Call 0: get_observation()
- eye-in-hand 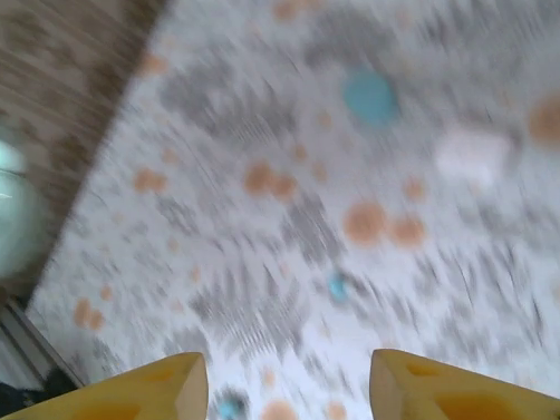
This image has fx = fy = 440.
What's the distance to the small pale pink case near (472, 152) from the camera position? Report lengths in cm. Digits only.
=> 33.8
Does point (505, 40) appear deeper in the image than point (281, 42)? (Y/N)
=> N
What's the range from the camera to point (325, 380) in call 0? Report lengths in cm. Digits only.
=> 37.2
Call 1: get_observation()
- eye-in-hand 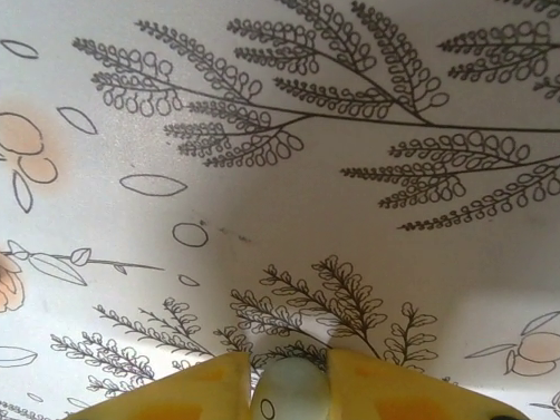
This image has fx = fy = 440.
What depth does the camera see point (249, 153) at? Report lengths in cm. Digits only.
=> 6.6
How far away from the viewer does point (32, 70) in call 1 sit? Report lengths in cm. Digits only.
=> 6.3
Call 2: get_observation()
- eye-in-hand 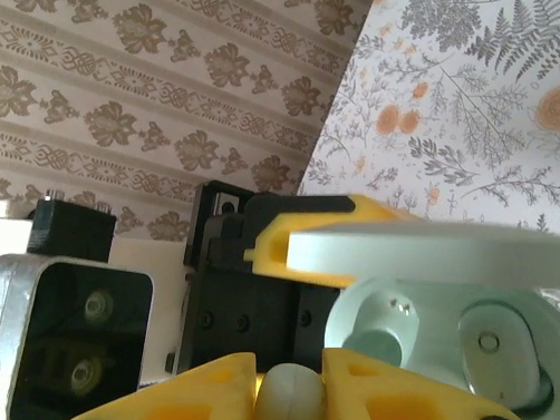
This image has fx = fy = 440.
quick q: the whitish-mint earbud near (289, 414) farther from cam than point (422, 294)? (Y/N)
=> N
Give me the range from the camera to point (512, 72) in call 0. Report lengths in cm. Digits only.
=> 36.0
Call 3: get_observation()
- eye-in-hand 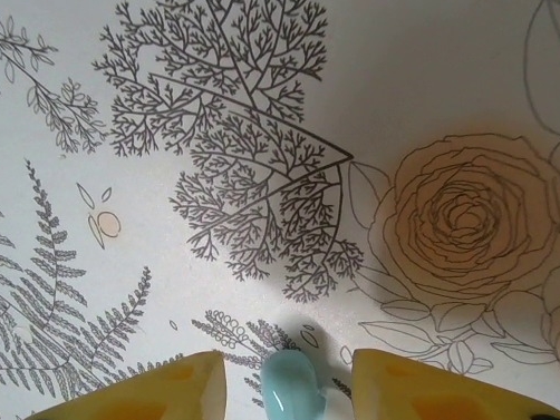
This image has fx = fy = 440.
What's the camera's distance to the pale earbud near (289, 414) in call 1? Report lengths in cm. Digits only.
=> 8.3
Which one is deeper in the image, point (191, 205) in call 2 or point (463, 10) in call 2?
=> point (191, 205) in call 2
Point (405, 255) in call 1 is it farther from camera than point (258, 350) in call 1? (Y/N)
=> N
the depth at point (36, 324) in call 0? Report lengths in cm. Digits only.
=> 66.9
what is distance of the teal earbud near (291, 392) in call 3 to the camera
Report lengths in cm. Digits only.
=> 10.6
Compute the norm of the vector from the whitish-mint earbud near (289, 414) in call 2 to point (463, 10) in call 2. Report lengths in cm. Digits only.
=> 52.0
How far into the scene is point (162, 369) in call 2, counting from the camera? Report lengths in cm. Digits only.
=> 16.0
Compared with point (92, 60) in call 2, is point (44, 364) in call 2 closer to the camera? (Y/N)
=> Y
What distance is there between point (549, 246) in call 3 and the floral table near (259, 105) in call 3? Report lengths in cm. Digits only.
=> 6.9
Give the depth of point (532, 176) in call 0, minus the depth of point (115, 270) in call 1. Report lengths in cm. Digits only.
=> 24.1
